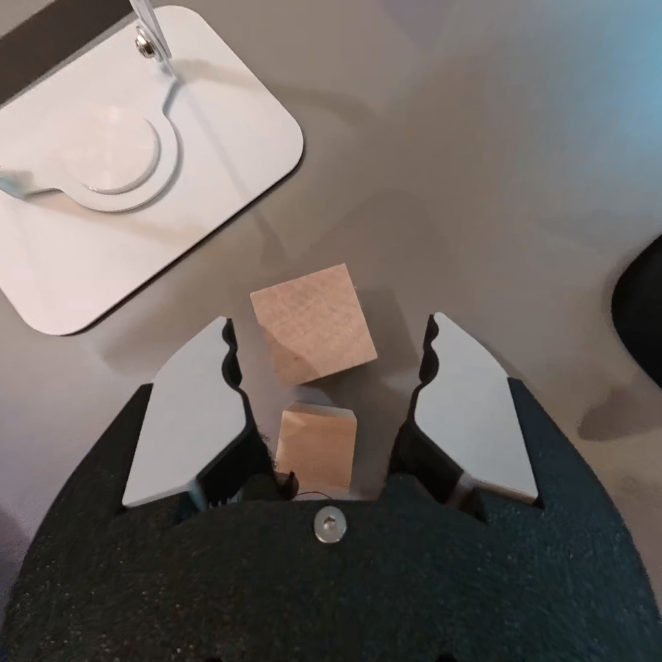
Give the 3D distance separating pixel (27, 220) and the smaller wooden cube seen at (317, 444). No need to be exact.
25 centimetres.

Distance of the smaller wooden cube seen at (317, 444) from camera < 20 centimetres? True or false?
True.

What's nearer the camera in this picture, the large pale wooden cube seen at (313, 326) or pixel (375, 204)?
The large pale wooden cube seen at (313, 326).

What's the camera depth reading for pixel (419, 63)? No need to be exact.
21 centimetres.

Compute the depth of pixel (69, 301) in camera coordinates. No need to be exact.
18 centimetres.

